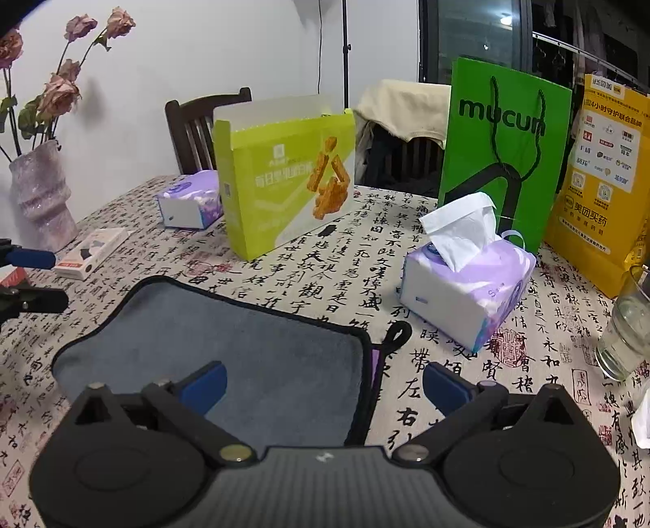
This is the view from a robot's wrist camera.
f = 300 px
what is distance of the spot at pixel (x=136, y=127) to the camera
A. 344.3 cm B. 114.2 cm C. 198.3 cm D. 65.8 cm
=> D.
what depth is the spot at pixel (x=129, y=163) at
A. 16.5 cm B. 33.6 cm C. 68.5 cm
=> C.
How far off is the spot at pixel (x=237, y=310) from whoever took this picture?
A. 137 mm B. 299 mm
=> B.
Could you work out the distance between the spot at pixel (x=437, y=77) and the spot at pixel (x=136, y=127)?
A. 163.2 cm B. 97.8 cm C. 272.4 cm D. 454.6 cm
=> A.
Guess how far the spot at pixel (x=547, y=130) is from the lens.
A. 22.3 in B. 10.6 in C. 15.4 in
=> B.
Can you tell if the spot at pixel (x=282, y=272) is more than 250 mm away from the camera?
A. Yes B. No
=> A.
